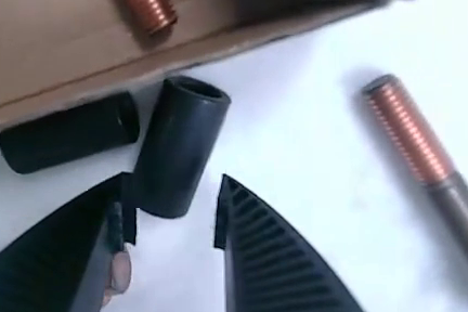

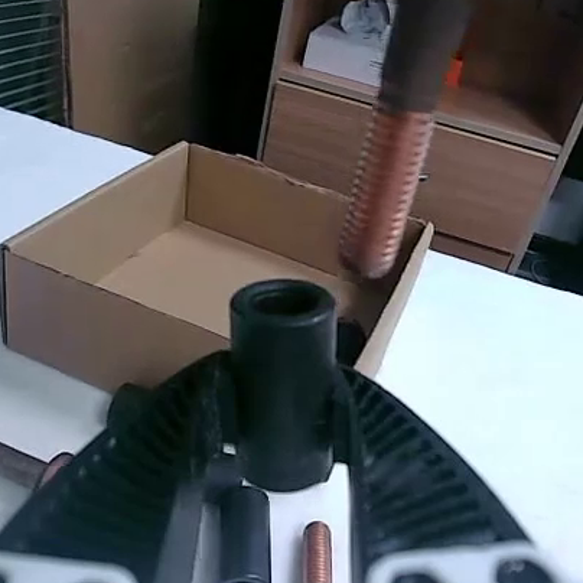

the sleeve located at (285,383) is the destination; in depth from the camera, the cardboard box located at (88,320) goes closer
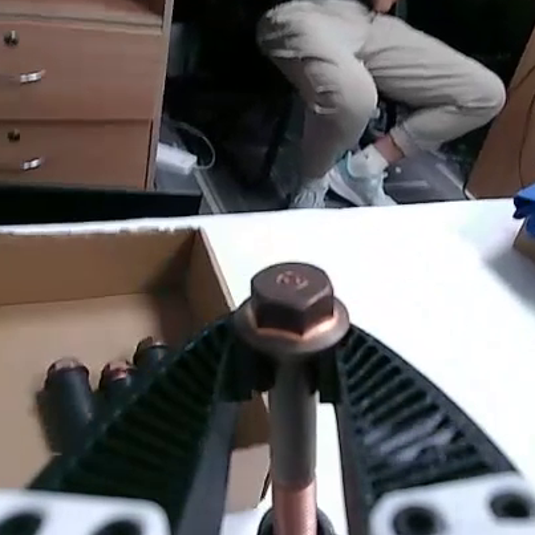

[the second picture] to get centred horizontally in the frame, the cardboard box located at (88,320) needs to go right.
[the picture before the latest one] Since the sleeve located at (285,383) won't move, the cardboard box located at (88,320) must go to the right in the image to meet it.
